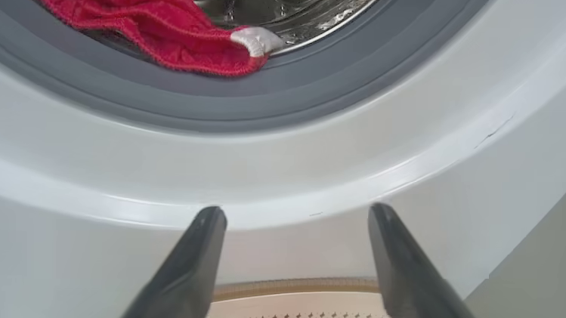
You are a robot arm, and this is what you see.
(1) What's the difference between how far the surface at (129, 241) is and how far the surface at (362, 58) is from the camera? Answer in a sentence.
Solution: My estimate is 5.2 centimeters.
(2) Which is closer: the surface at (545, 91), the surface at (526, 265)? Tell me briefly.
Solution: The surface at (545, 91).
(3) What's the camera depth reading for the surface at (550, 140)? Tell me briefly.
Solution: Roughly 24.7 centimeters from the viewpoint.
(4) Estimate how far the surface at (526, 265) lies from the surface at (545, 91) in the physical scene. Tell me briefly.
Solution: Straight line: 42.7 centimeters.
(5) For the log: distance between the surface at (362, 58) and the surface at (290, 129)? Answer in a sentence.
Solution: They're about 6.3 centimeters apart.
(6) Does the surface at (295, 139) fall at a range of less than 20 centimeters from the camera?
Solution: no
